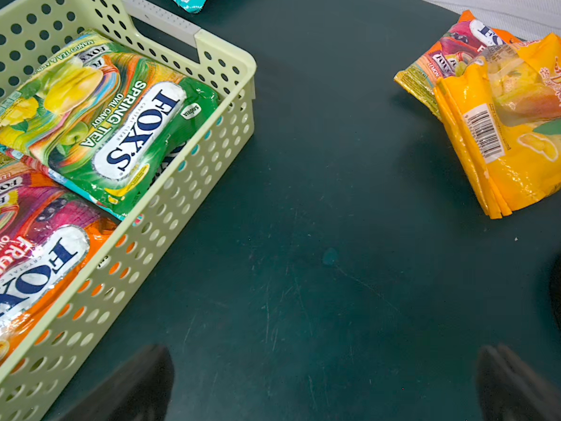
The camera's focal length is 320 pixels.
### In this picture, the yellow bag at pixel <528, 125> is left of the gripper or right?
right

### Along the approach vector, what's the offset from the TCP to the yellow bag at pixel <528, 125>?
23.4 cm

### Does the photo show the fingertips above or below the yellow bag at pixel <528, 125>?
below

